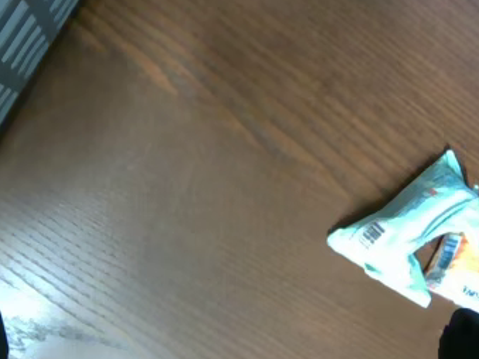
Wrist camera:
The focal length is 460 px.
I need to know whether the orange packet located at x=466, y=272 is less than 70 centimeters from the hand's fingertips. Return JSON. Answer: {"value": true}
